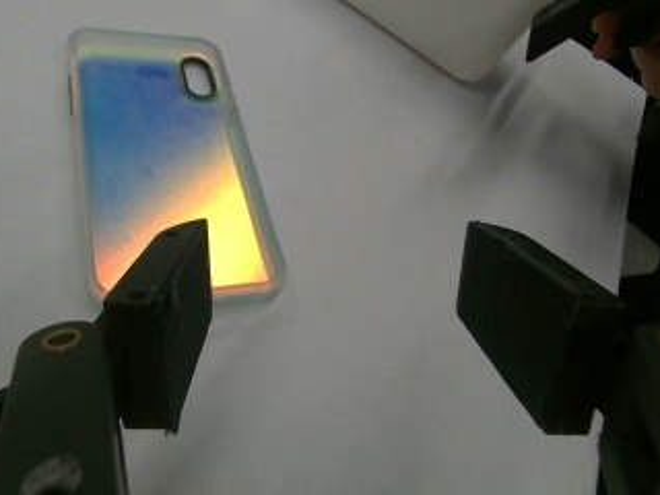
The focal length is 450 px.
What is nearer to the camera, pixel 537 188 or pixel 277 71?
pixel 277 71

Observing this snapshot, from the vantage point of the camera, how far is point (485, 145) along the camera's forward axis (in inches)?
11.97

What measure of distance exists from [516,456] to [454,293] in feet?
0.24

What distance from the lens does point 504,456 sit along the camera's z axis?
0.18 metres

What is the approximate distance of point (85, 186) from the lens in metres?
0.17

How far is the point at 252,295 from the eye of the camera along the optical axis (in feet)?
0.58

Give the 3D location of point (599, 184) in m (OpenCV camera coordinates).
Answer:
(0.190, -0.045, 0.334)

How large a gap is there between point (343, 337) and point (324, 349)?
1.1 centimetres

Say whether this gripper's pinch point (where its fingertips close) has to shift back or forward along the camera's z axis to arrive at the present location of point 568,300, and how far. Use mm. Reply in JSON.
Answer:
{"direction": "back", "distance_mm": 36}

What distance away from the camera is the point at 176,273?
0.257ft

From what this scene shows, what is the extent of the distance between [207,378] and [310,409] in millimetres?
39

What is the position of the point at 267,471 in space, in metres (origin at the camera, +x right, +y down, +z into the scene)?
(-0.021, 0.074, 0.146)

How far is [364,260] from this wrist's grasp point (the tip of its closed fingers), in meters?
0.10

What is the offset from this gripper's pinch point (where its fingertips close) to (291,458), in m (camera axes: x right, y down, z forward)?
(-0.013, 0.070, 0.039)

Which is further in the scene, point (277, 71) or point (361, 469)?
point (277, 71)

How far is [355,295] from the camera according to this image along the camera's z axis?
0.650 ft

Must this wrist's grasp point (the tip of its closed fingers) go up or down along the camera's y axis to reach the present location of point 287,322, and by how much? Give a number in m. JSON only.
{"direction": "down", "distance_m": 0.028}

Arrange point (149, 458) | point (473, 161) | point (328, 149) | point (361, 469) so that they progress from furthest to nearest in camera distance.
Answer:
1. point (473, 161)
2. point (328, 149)
3. point (361, 469)
4. point (149, 458)

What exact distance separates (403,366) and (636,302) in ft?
0.63

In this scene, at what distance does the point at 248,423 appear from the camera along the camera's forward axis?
151 millimetres

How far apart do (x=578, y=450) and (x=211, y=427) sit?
0.16m

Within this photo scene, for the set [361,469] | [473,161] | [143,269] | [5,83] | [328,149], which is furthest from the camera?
[473,161]

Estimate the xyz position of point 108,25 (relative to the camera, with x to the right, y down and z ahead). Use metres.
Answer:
(-0.117, -0.117, 0.226)

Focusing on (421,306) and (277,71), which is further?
(277,71)

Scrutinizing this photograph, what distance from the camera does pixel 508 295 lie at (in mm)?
91

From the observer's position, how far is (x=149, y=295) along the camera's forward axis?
6.9cm

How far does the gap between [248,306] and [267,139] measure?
0.10 m
